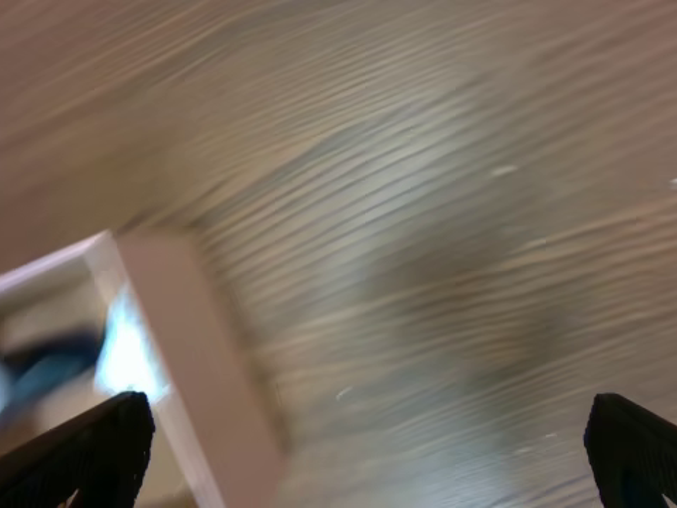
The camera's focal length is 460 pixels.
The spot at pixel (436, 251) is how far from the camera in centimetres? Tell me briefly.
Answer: 31.6 cm from the camera.
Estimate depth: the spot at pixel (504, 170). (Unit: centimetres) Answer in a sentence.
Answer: Its depth is about 30.4 cm.
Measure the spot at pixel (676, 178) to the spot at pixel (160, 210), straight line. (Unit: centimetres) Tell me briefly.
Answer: Somewhere around 36.0 cm.
